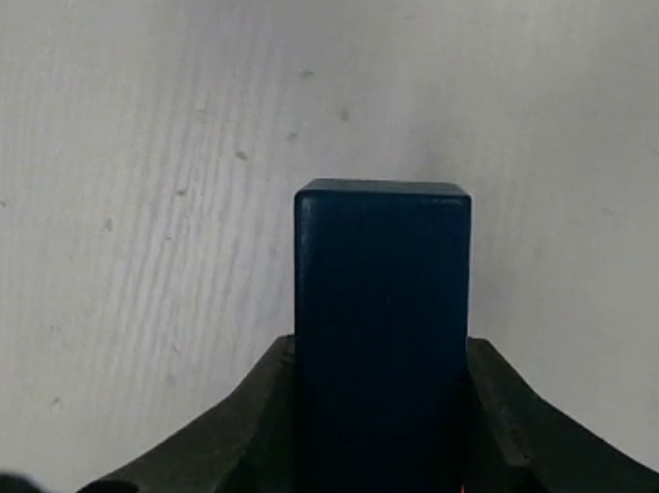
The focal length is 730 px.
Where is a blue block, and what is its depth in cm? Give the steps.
Location: (381, 328)
Edges: (294, 347), (463, 350)
Span in pixels = √((463 - 294)² + (350 - 347)²) = 169 px
Physical span ≈ 2.9 cm
Depth = focal length × physical span / span in pixels = 730 × 2.9 / 169 = 12.5 cm
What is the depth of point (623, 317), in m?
0.207
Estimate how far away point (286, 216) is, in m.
0.206
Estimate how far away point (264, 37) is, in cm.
20.0
